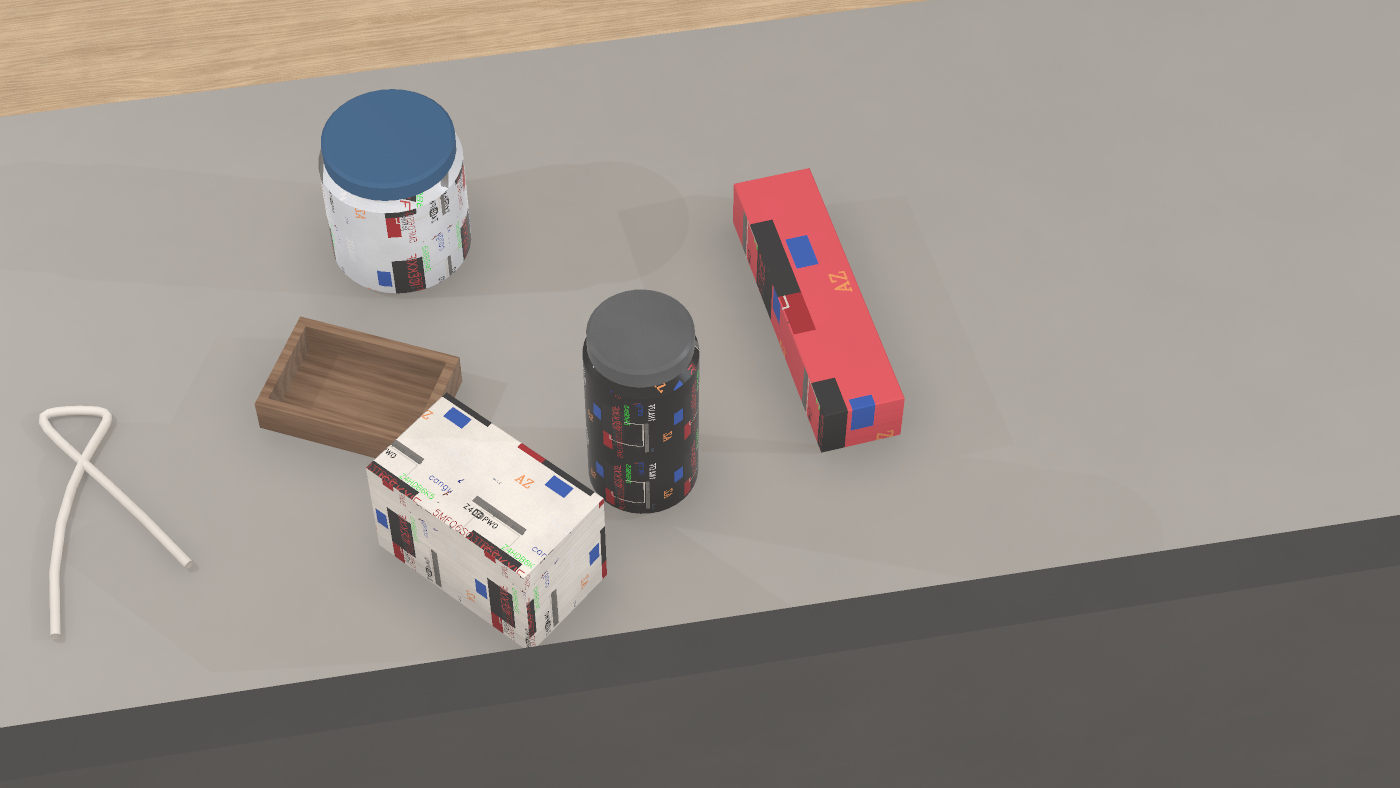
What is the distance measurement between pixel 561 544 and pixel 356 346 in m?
0.229

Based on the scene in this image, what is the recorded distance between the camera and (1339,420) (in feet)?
4.909

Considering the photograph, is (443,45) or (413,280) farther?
(443,45)

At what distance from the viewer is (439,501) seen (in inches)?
53.63

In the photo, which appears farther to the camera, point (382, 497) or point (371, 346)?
point (371, 346)

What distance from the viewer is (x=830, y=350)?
1.478m

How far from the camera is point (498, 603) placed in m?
1.380

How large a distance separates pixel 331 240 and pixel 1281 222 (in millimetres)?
595

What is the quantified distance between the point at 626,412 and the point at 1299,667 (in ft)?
1.735

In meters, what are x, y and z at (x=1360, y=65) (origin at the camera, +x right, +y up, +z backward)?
(0.439, 0.218, -1.671)

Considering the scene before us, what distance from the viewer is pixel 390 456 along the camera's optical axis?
54.32 inches

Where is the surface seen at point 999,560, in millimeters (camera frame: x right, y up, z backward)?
(171, -95, -1436)

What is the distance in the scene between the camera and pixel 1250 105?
1648 millimetres

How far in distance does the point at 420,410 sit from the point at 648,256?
0.181m

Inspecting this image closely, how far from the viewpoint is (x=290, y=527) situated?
1.446m

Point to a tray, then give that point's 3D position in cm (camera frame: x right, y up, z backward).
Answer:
(352, 387), at (-20.7, 0.4, -150.2)

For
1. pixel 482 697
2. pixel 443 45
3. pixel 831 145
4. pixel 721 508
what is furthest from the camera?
pixel 443 45

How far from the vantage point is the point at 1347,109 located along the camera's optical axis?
5.403 feet
